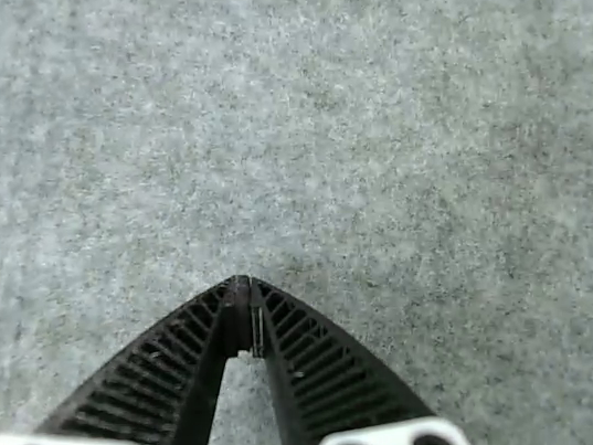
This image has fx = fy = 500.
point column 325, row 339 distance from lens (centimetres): 10.1
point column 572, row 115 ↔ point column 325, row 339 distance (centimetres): 10.6
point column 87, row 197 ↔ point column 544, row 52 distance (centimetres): 14.3
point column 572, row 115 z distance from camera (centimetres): 15.2
